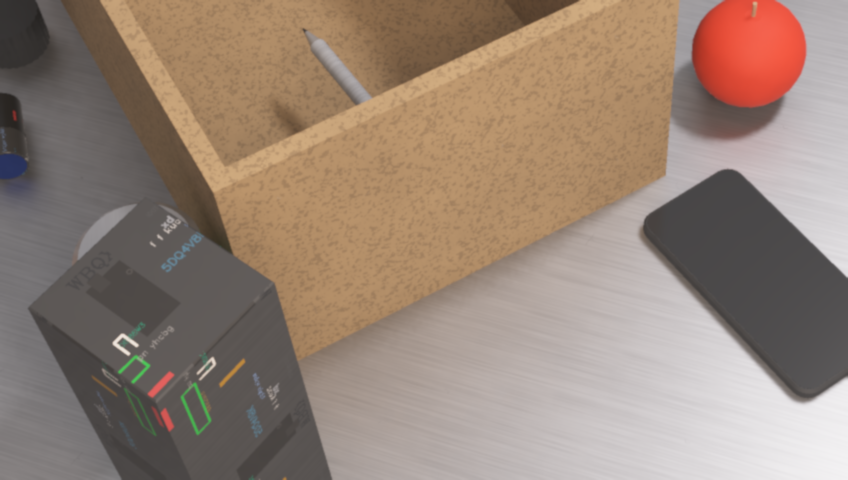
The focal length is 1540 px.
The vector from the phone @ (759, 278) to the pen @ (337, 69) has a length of 27.2 cm.
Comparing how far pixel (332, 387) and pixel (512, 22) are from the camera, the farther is pixel (512, 22).
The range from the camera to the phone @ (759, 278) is 86.0 cm.
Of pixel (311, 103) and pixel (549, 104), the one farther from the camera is pixel (311, 103).
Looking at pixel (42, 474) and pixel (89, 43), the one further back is pixel (89, 43).
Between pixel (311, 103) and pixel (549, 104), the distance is 21.2 cm.
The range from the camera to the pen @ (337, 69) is 91.1 cm.
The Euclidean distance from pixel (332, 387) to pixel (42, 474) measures 16.3 cm.
